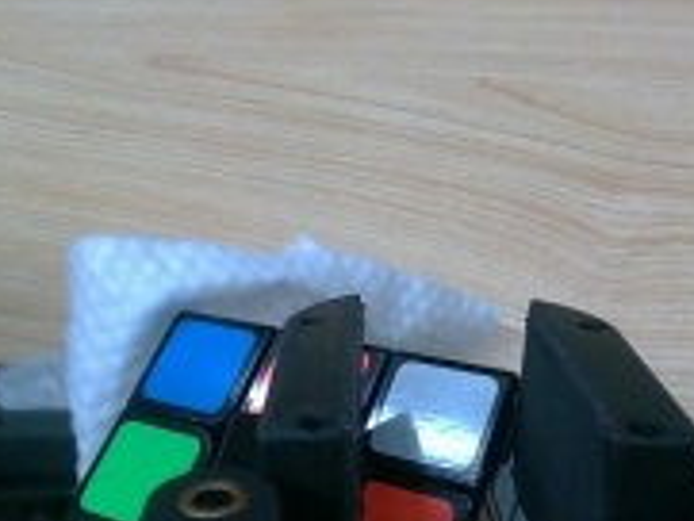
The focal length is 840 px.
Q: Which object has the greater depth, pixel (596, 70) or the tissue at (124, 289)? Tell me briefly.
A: Pixel (596, 70) is the more distant one.
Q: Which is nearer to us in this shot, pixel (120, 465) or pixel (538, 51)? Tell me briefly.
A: Pixel (120, 465) sits closer.
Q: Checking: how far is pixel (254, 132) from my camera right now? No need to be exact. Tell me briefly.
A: Pixel (254, 132) sits about 25cm away.
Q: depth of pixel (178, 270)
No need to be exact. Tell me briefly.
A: I'd estimate 12cm.
